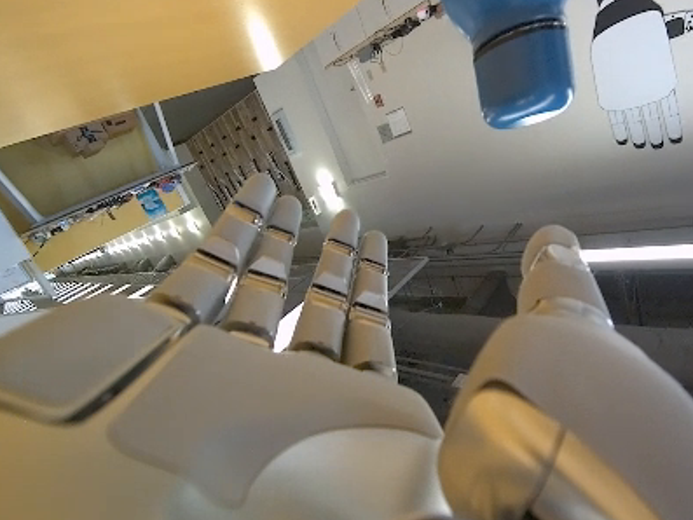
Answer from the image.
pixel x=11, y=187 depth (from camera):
3.9 meters
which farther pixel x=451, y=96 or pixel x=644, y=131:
pixel x=451, y=96
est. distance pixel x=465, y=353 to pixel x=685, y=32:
2.9 meters
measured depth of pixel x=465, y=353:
3.7 meters
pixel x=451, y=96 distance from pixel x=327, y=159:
2.4 meters
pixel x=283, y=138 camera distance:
6.4 meters
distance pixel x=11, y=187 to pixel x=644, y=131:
5.8 meters
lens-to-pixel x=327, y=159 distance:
6.2 meters
